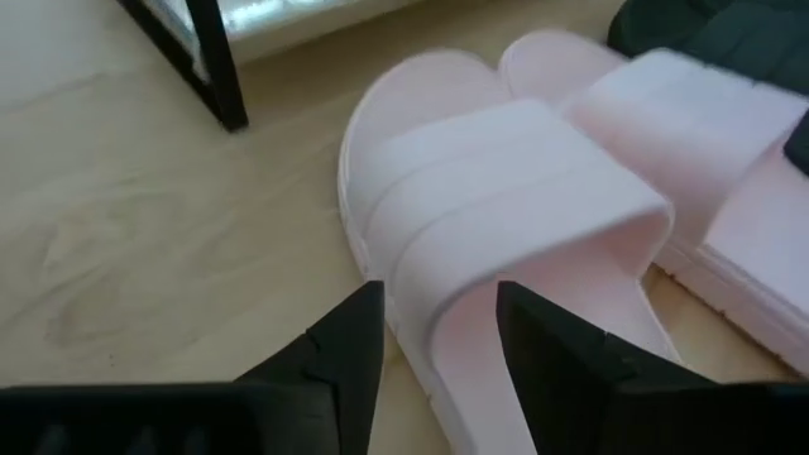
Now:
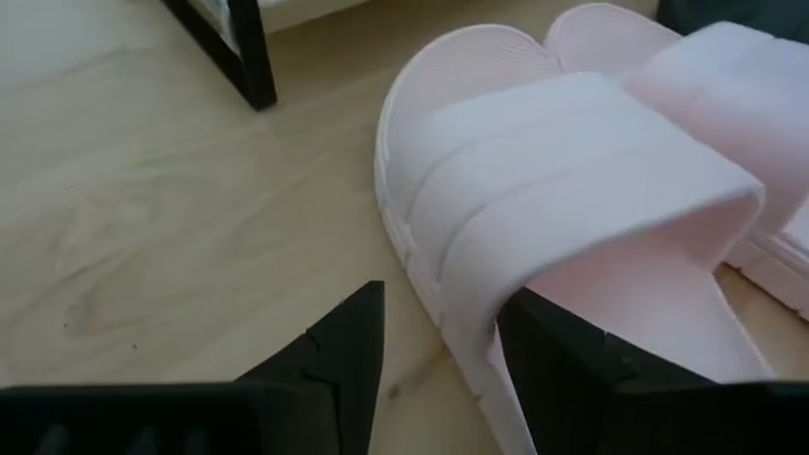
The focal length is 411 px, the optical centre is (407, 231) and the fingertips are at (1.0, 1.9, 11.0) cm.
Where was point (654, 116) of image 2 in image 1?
[580, 143]
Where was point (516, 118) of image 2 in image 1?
[459, 142]
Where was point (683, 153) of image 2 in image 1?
[602, 176]
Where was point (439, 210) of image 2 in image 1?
[391, 228]
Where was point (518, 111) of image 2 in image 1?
[462, 137]
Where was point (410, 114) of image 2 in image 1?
[369, 140]
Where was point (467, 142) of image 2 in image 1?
[417, 166]
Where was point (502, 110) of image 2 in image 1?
[448, 135]
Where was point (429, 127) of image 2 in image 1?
[384, 153]
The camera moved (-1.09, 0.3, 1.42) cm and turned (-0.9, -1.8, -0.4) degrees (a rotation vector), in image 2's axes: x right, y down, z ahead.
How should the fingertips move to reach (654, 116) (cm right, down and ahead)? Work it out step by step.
Same point in image 1: (580, 143)
Lens distortion: small
Corrected for the turn = (580, 143) rotated by (0.9, 1.8, 0.4) degrees = (597, 136)
Shift in x = 597 - 654 = -57 px
Pixels from centre = 597 - 407 = 190 px
Depth = (focal length * move right - pixels from centre * move ahead) / shift = (411 * (-1.09) - 190 * 1.42) / (-57) = (-447.99 - 269.8) / (-57) = -717.79 / (-57) = 12.6 cm
Right of the camera = (x - centre x) * depth / focal length = (654 - 407) * 12.6 / 411 = 7.6 cm
Down from the camera = (y - centre y) * depth / focal length = (116 - 231) * 12.6 / 411 = -3.5 cm
From the fingertips = (right, down, depth) - fingertips = (7.6, -3.5, 12.6) - (1.0, 1.9, 11.0) = (6.6, -5.4, 1.6) cm
Between the fingers? no
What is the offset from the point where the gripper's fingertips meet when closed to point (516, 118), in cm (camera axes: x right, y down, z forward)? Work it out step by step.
Same point in image 1: (459, 142)
Lens distortion: small
Corrected for the turn = (459, 142) rotated by (0.9, 1.8, 0.4) degrees = (473, 135)
Shift in x = 473 - 516 = -43 px
Pixels from centre = 473 - 407 = 66 px
Depth = (focal length * move right - pixels from centre * move ahead) / shift = (411 * (-1.09) - 66 * 1.42) / (-43) = (-447.99 - 93.72) / (-43) = -541.71 / (-43) = 12.6 cm
Right of the camera = (x - centre x) * depth / focal length = (516 - 407) * 12.6 / 411 = 3.3 cm
Down from the camera = (y - centre y) * depth / focal length = (118 - 231) * 12.6 / 411 = -3.5 cm
From the fingertips = (right, down, depth) - fingertips = (3.3, -3.5, 12.6) - (1.0, 1.9, 11.0) = (2.3, -5.4, 1.6) cm
Between the fingers? no
